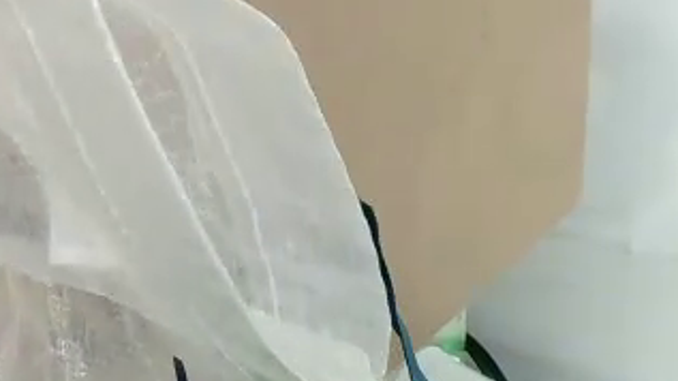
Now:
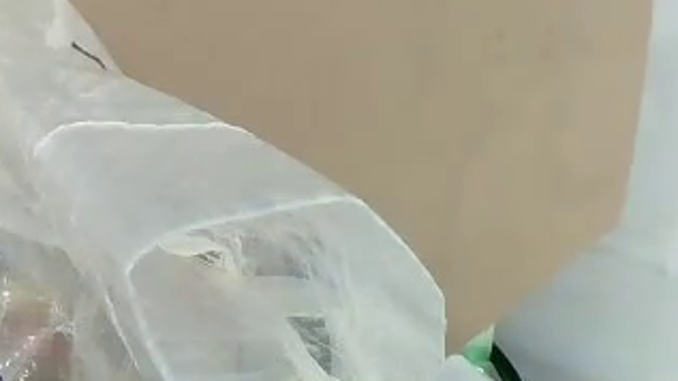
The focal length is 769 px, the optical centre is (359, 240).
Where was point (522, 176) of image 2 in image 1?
[479, 157]
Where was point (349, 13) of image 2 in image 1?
[296, 4]
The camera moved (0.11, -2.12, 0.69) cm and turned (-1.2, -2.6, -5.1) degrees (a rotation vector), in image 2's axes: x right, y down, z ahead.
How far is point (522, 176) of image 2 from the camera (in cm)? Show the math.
Match in image 1: (479, 157)
Lens distortion: small
Corrected for the turn = (479, 157) rotated by (1.2, 2.6, 5.1) degrees = (523, 153)
Parallax in y = 153 − 176 = -23 px
Pixels from centre = 153 − 240 = -87 px
Depth = (focal length × move down − pixels from centre × move ahead) ÷ parallax = (769 × (-2.12) − (-87) × 0.69) ÷ (-23) = (-1630.28 − (-60.03)) ÷ (-23) = -1570.25 ÷ (-23) = 68.3 cm
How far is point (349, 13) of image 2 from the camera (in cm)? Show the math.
Match in image 1: (296, 4)
Lens distortion: too large to triangulate
Estimated depth ≈ 45.8 cm
